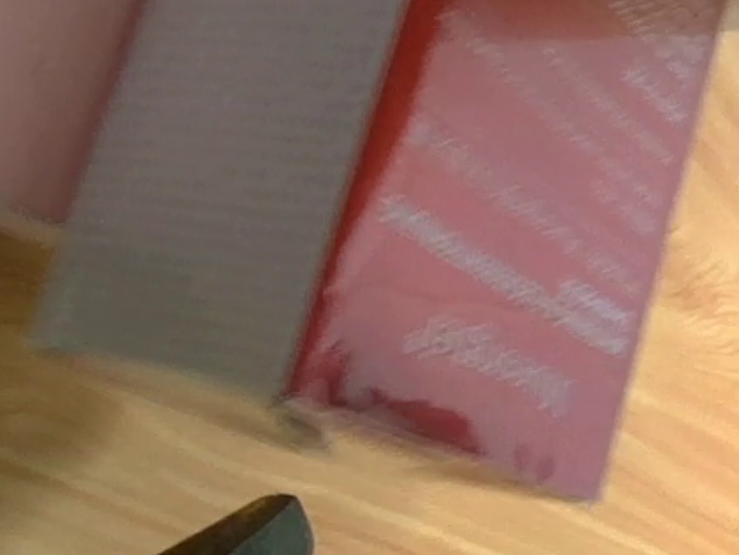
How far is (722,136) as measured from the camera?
0.30m

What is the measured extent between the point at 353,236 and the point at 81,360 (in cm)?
3.7

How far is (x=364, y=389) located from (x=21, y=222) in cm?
4.8

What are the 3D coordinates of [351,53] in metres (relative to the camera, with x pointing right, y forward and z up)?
(-0.001, 0.111, 0.020)

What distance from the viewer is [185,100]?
12.5 centimetres

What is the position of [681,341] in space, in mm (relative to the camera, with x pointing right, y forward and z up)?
(83, 295, -17)

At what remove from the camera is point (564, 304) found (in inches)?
5.11

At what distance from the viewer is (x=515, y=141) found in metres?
0.12

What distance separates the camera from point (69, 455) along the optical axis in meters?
0.17

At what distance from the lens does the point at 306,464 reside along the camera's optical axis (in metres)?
0.20

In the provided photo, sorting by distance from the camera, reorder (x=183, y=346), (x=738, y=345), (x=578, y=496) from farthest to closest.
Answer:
(x=738, y=345) > (x=578, y=496) > (x=183, y=346)

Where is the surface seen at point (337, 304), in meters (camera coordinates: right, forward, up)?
(-0.002, 0.105, -0.003)

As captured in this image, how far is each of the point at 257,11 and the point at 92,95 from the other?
24mm

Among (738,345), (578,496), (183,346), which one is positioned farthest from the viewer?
(738,345)

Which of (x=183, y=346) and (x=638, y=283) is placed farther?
(x=638, y=283)

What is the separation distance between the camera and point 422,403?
0.11 m

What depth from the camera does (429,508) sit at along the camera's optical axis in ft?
0.74

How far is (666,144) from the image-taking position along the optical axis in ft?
0.47

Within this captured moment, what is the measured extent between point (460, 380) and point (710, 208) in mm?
199

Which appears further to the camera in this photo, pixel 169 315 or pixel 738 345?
pixel 738 345
